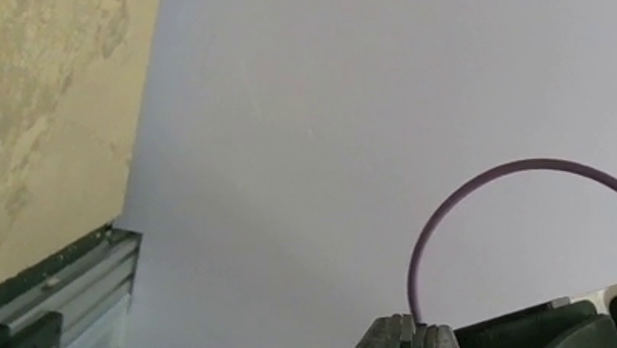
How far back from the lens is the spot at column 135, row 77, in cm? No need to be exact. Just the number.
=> 69
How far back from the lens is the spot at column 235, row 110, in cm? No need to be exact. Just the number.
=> 76
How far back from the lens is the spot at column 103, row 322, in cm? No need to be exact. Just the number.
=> 73
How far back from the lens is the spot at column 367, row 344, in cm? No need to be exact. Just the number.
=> 12
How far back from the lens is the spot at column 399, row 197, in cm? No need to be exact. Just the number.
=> 75
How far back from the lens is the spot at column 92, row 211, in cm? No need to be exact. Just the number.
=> 66
